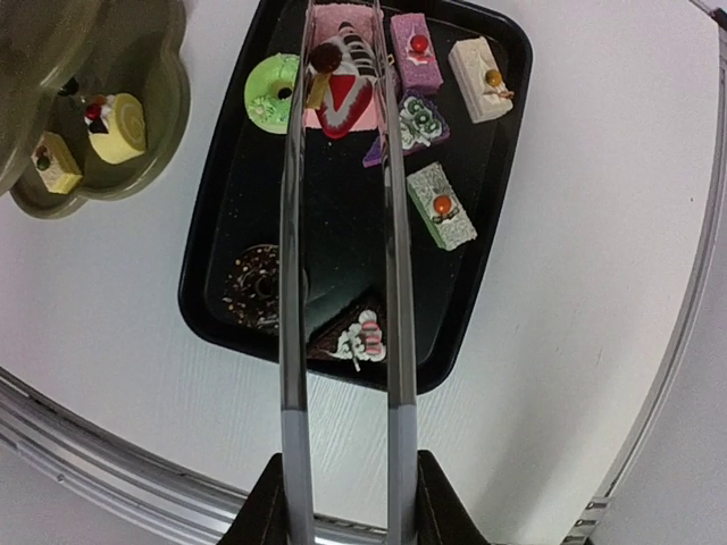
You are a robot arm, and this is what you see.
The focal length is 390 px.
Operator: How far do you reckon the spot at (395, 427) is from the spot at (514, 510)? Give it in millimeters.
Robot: Around 398mm
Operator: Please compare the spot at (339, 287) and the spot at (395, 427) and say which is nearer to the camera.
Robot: The spot at (395, 427)
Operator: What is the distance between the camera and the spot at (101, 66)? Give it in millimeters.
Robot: Around 304mm
